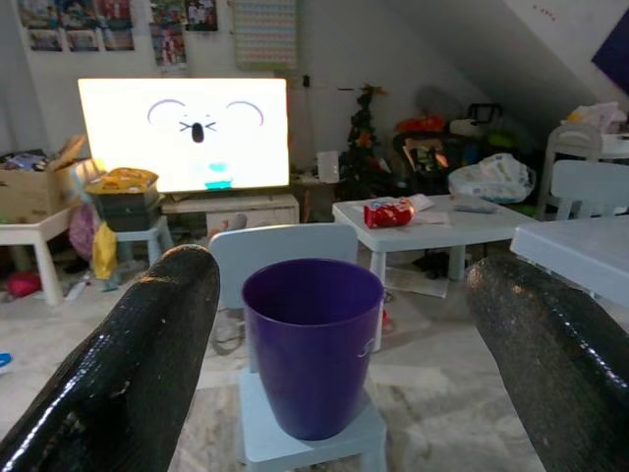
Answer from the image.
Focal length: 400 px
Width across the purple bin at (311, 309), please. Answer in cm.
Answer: 23.5 centimeters
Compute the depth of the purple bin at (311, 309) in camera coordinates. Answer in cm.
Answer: 90.6 centimeters
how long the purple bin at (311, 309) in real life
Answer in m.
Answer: 0.361 meters
